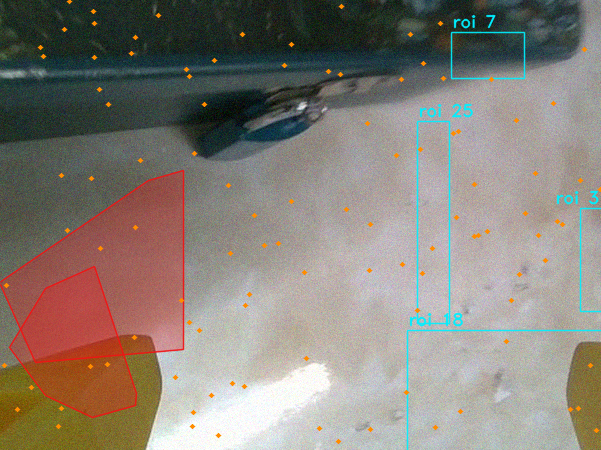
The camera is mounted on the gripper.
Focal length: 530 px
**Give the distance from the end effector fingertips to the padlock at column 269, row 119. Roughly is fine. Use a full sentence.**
The padlock at column 269, row 119 is located 7 cm from the end effector's fingertips.

